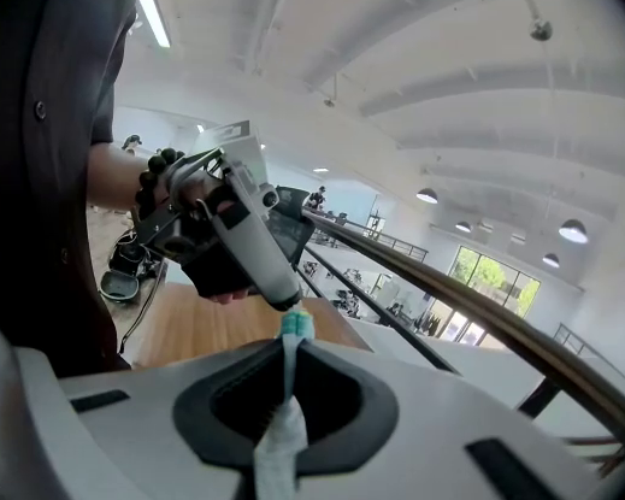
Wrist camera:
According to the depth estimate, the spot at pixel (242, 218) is 0.11 m from the camera.
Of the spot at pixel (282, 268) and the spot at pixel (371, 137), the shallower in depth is the spot at pixel (282, 268).
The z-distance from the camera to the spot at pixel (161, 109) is 2.42 m.
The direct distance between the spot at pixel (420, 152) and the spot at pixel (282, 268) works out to 5.76 m.
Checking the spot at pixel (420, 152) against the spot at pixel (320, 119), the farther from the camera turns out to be the spot at pixel (420, 152).
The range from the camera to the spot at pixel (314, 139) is 3.87 m.
